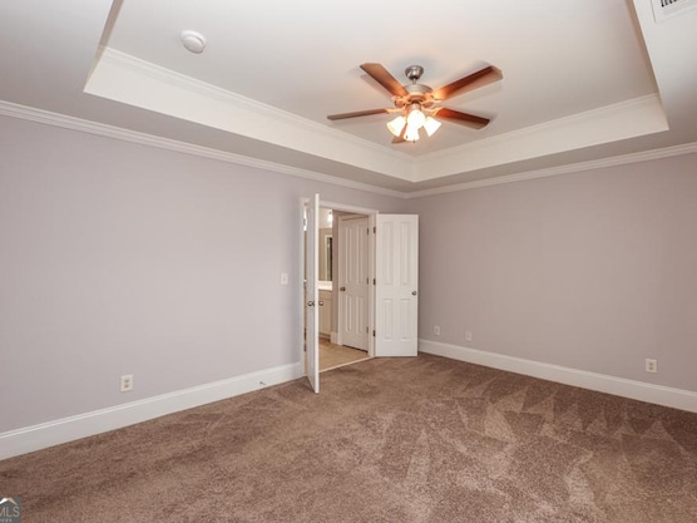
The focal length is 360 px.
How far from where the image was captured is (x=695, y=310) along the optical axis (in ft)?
11.2

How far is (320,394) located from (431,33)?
131 inches

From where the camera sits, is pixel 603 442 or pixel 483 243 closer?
pixel 603 442

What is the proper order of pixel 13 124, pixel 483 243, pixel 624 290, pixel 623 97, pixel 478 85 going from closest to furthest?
1. pixel 478 85
2. pixel 13 124
3. pixel 623 97
4. pixel 624 290
5. pixel 483 243

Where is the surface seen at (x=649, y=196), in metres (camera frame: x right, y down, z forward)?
(3.03, -0.66, 3.63)

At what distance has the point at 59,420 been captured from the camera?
2.75m

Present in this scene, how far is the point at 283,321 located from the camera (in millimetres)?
4211

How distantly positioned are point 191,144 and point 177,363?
209 centimetres

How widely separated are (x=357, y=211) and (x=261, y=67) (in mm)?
2669

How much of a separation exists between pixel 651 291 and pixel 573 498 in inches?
97.9

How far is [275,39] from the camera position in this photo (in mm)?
2297

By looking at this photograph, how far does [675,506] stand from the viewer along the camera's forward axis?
211 centimetres

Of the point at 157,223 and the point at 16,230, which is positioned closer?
the point at 16,230

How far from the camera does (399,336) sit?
17.3 ft

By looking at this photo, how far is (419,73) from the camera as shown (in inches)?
104

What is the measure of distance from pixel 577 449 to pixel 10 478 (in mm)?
3934

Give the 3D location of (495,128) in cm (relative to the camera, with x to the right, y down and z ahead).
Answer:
(155, -140, 380)

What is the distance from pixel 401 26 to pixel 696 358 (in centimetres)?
394

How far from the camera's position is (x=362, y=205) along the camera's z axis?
5.13 meters

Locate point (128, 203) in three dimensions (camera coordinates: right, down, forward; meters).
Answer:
(-1.91, -0.50, 3.09)

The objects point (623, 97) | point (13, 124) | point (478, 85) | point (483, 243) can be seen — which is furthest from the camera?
point (483, 243)

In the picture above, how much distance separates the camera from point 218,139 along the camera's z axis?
3.28 m

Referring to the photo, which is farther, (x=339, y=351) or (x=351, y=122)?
(x=339, y=351)
